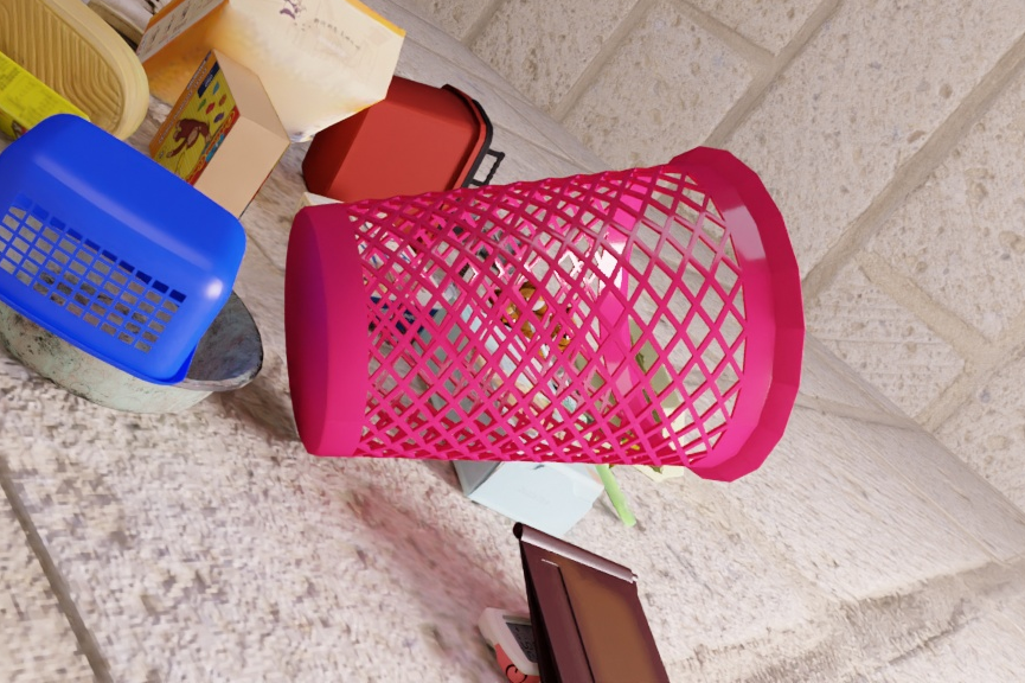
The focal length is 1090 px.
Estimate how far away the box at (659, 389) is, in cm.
95.9
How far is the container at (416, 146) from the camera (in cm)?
99.1
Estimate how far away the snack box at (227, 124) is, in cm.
75.4
